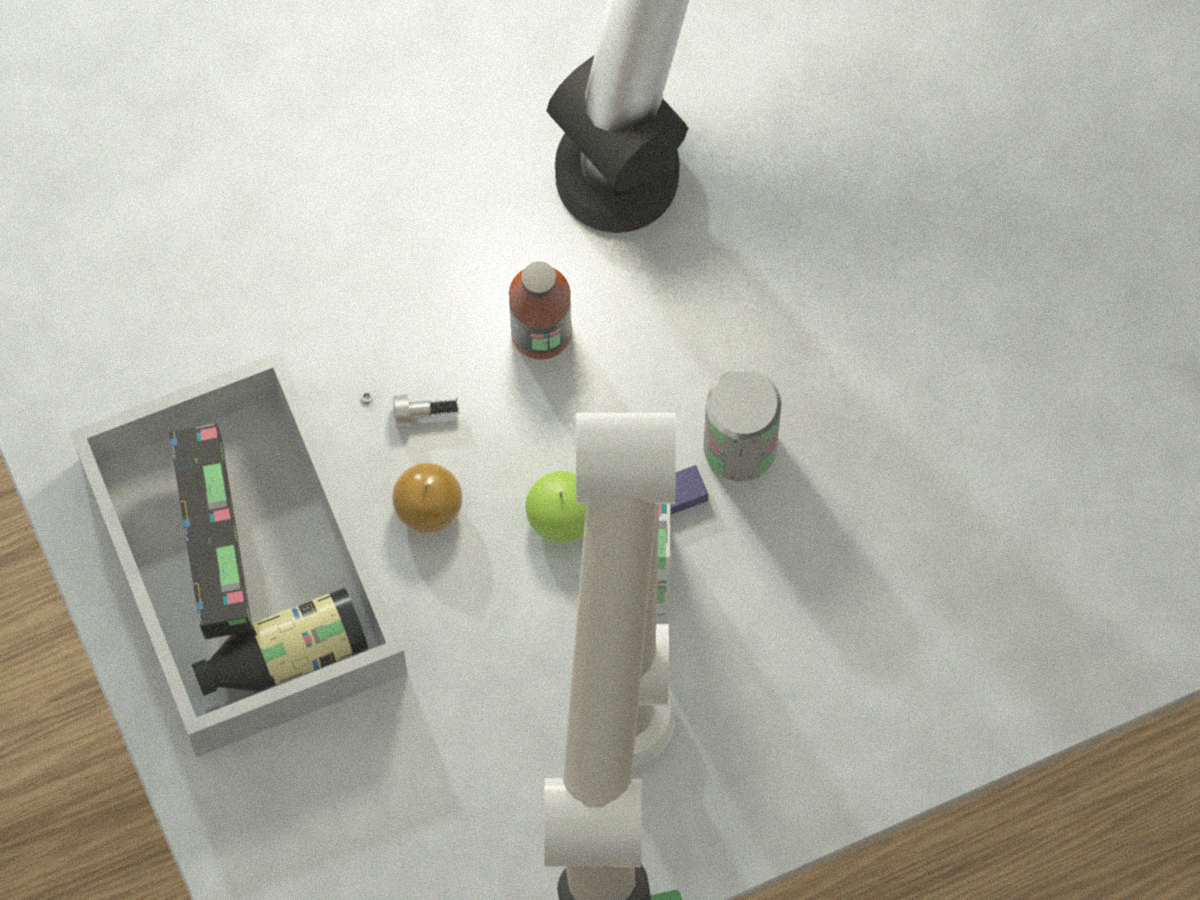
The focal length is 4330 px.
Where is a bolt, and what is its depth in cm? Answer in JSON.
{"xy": [419, 409], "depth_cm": 389.2}
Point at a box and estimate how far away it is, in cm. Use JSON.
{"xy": [210, 531], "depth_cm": 378.8}
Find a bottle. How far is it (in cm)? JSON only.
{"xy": [540, 311], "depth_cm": 383.4}
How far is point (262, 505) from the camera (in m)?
3.883
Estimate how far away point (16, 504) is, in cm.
474.1
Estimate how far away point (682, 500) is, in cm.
386.6
